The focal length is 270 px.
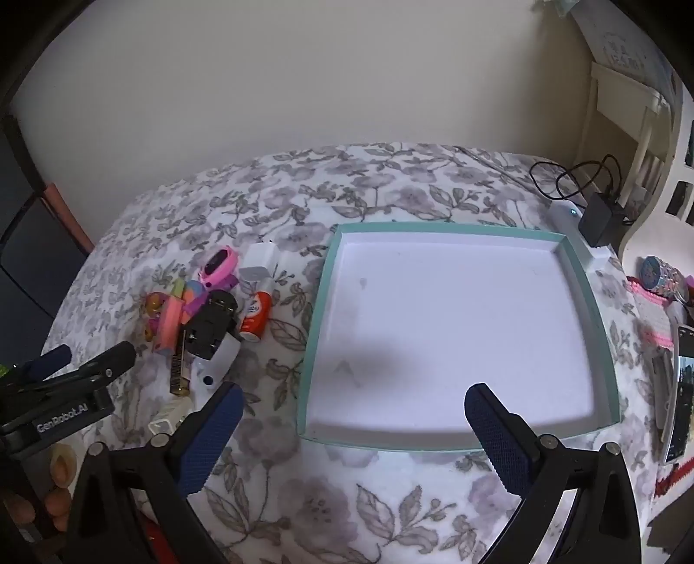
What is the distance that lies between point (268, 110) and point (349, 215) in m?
0.375

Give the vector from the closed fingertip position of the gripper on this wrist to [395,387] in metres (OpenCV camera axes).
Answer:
(0.036, 0.034, 0.092)

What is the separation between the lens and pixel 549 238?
10.17 inches

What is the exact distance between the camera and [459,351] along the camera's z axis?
22.8 centimetres

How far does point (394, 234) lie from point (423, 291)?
8.0cm

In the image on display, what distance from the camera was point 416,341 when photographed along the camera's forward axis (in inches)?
9.50

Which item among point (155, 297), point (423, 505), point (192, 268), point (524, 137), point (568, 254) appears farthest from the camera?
point (524, 137)

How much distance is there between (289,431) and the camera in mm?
214

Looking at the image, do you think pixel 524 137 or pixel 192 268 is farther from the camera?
pixel 524 137

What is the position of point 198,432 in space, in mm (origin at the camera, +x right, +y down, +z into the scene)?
(-49, 41, 69)

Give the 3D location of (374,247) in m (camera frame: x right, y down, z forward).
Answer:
(0.027, -0.070, 0.312)

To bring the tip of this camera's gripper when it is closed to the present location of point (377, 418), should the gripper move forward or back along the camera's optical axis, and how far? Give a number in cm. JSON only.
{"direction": "forward", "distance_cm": 8.0}

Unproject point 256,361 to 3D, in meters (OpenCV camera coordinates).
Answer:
(-0.097, 0.056, 0.258)

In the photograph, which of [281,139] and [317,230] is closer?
[317,230]

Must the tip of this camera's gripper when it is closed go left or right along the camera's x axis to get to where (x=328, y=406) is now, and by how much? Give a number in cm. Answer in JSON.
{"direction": "left", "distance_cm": 2.1}

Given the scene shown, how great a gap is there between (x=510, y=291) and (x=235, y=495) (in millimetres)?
342

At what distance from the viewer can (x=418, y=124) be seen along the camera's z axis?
0.443m

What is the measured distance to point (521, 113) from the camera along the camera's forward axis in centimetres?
36.2

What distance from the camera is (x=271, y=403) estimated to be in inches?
9.10

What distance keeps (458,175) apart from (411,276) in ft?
0.775

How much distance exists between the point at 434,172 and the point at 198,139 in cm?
60.1

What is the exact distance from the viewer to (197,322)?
229mm

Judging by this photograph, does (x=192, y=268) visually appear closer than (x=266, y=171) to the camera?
Yes

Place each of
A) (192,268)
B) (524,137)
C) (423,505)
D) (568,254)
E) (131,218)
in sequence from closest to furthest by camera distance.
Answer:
1. (423,505)
2. (568,254)
3. (192,268)
4. (524,137)
5. (131,218)

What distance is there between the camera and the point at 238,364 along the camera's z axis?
10.17 inches

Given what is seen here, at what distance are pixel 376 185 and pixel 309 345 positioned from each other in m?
0.284

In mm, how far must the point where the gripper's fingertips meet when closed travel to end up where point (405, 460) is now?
113
